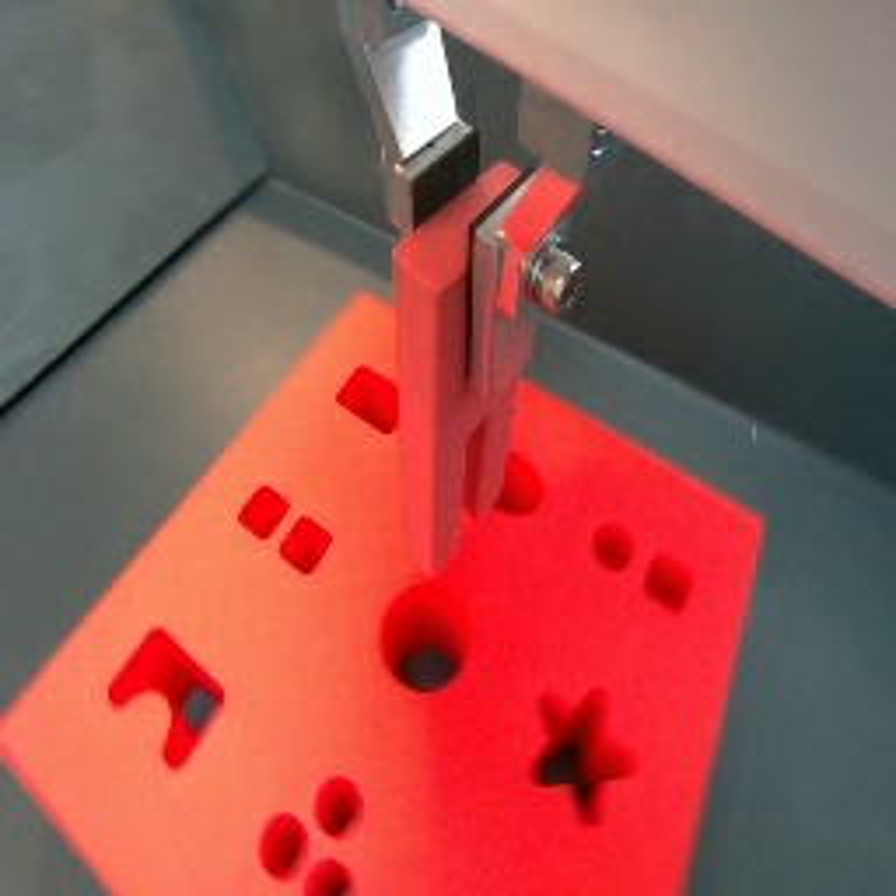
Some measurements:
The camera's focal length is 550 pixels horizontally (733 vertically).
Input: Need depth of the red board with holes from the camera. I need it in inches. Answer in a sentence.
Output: From the viewpoint of this photo, the red board with holes is 8.2 inches away.
